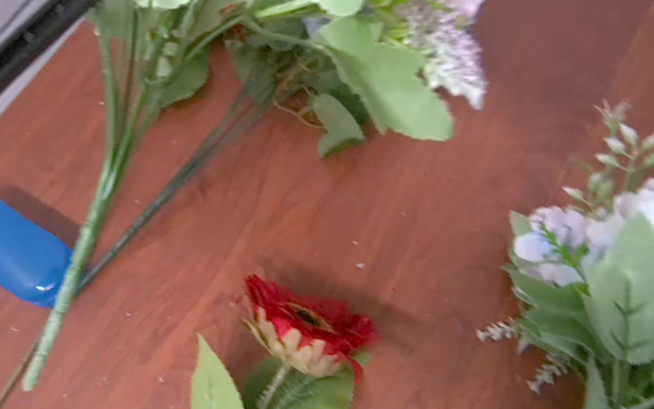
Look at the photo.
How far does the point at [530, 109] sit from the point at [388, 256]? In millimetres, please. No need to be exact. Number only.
158
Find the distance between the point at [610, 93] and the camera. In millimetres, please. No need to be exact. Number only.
410
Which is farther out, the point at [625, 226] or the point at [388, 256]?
point at [388, 256]
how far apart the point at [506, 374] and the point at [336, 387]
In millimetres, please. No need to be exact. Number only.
104
